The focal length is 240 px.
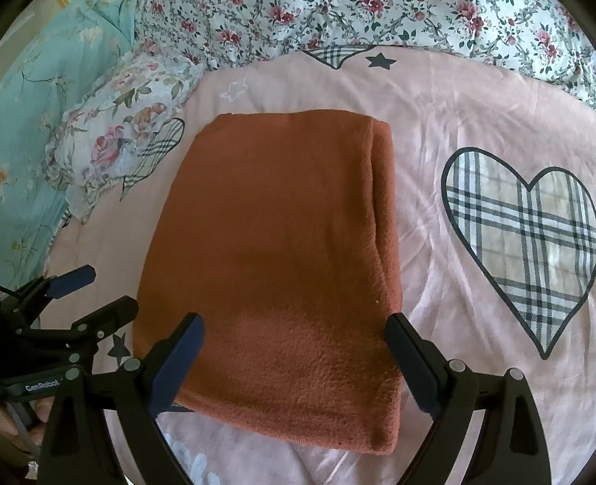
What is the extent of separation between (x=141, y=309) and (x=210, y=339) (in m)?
0.09

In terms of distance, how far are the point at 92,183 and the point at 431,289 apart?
0.64 metres

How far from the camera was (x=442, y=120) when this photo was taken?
0.22 meters

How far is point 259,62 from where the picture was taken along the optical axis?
381 mm

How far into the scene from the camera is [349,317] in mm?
141

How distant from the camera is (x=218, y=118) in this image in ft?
0.96

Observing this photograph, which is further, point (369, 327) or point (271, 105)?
point (271, 105)

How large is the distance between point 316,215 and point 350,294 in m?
0.07

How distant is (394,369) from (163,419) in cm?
21.8

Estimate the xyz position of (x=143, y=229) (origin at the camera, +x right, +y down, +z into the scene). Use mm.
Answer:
(-219, -19, 291)

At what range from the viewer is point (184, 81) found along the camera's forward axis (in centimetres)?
41.9

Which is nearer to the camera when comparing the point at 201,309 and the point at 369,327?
the point at 369,327

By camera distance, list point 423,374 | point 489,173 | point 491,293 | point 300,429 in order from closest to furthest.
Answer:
point 423,374 → point 300,429 → point 491,293 → point 489,173

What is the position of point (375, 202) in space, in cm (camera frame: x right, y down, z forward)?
(5.8, -3.0, 17.1)

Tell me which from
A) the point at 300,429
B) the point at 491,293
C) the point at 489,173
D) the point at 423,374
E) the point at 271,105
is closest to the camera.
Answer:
the point at 423,374

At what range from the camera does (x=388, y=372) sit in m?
0.12

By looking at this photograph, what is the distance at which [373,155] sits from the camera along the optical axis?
18.5cm

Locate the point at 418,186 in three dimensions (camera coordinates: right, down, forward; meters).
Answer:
(0.118, -0.055, 0.210)

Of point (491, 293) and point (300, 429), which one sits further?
point (491, 293)

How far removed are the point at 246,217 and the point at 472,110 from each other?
295 millimetres

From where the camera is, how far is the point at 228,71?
1.328 feet

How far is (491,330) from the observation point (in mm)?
134

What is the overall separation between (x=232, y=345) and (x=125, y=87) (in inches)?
23.18
